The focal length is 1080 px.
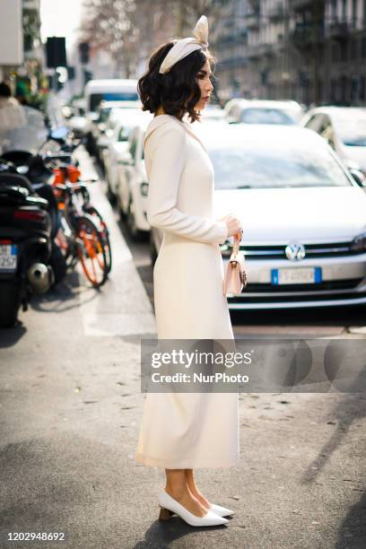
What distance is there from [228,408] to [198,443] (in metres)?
0.18

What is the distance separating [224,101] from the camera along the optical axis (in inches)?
2530

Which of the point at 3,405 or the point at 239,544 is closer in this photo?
the point at 239,544

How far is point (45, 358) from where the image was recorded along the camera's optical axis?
7.30 metres

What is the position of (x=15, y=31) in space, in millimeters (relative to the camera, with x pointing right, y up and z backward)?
(-2551, 3699, -16438)

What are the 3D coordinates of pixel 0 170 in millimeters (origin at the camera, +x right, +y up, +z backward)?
(-1593, 904, -9406)

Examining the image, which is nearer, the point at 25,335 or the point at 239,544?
the point at 239,544

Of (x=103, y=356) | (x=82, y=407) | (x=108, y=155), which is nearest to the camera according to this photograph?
(x=82, y=407)

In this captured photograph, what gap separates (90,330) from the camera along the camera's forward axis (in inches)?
324

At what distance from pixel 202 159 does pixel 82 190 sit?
6.84m

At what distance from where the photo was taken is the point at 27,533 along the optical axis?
4.18 m

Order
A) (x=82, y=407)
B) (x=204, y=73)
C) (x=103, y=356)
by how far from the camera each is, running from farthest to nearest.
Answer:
1. (x=103, y=356)
2. (x=82, y=407)
3. (x=204, y=73)

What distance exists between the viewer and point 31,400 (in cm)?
624

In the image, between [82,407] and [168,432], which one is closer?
[168,432]

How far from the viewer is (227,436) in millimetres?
4180

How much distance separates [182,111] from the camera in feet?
13.3

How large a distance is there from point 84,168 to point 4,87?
13387mm

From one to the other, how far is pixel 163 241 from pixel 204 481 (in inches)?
48.0

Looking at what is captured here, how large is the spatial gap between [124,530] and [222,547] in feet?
1.37

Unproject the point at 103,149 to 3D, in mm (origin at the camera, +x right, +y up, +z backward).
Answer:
(-1642, 2588, -22297)

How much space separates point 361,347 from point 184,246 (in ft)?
11.8

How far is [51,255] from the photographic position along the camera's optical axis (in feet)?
30.9

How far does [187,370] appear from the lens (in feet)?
13.8
